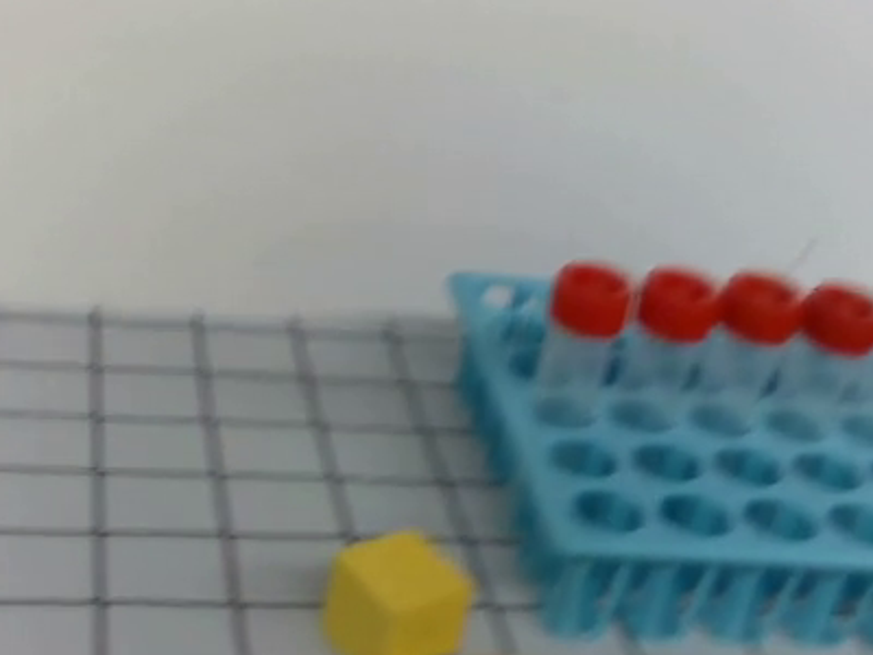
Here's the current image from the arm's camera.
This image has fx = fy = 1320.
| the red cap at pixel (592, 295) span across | 2.9 centimeters |
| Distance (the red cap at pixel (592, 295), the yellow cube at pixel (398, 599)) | 14.4 centimeters |
